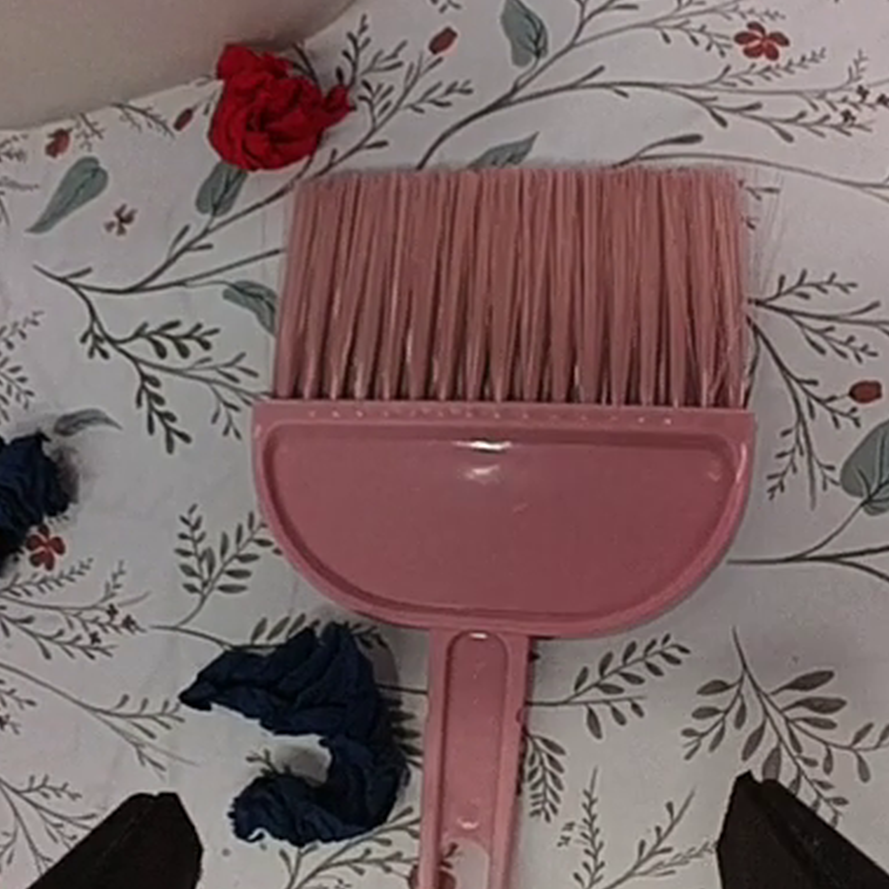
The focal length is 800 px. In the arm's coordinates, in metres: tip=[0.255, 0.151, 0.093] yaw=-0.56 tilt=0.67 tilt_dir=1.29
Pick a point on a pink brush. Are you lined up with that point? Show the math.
Pink brush: at (503, 425)
Where the gripper would land if it went straight down: (527, 726)
Error right in the picture ≈ -0.003 m
Error up in the picture ≈ 0.069 m
Picture right, in the arm's axes = (cos(yaw), sin(yaw)) = (cos(-0.56), sin(-0.56)) = (0.847, -0.531)
Picture up, in the arm's axes = (-sin(yaw), cos(yaw)) = (0.531, 0.847)
Move = error right × picture right + error up × picture up = -0.003 × (0.847, -0.531) + 0.069 × (0.531, 0.847) = (0.034, 0.060) m
Goal = tip + move = (0.255, 0.151) + (0.034, 0.060) = (0.289, 0.211) m
Length of the move = √(0.034² + 0.060²) = 0.069 m
Lined up (within 0.02 m)? 0.069 ≥ 0.02, so no
